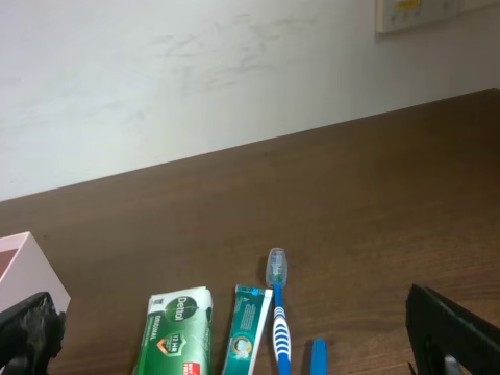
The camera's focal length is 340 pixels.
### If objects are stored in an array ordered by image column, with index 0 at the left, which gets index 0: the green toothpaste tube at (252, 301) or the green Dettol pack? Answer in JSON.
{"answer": "the green Dettol pack"}

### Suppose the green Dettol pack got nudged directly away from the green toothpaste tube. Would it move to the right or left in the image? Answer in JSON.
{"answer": "left"}

